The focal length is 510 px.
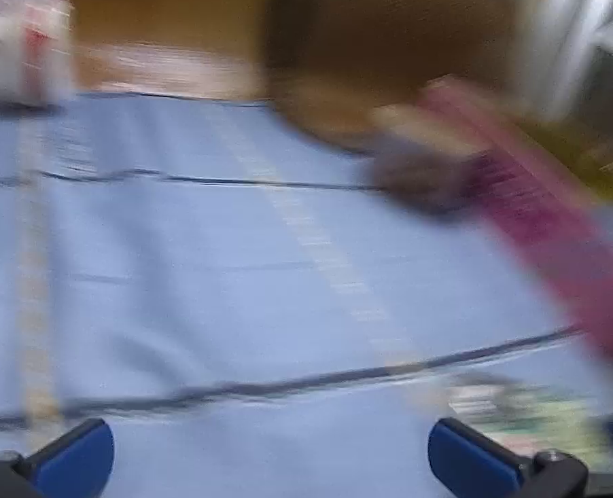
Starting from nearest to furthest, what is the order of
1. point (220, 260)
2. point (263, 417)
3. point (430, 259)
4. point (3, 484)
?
1. point (3, 484)
2. point (263, 417)
3. point (220, 260)
4. point (430, 259)

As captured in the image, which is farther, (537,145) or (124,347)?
(537,145)

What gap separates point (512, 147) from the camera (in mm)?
378

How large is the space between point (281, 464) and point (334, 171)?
26.2cm

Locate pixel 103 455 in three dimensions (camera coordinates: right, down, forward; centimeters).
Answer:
(-5.4, 5.4, 11.8)

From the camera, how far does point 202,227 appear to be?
257 mm

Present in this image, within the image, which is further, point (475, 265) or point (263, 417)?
point (475, 265)

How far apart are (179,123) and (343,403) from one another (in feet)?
0.878

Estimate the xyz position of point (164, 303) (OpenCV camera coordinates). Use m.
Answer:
(-0.058, 0.022, 0.202)

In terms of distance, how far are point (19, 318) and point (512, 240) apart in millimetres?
340

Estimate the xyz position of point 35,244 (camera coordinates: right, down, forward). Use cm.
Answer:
(-12.1, -0.4, 20.5)

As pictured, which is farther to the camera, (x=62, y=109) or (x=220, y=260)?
(x=62, y=109)

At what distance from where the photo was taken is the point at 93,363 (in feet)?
0.540

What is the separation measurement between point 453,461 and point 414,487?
5.6 cm

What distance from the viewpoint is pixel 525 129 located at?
0.579 metres

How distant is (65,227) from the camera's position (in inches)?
8.73

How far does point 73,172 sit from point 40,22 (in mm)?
145

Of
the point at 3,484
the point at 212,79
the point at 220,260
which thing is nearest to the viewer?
the point at 3,484

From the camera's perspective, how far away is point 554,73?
766 mm

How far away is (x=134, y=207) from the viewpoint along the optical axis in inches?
9.99

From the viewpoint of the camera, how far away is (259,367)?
190mm

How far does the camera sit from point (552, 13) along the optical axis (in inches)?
27.76

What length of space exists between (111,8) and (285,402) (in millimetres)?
420
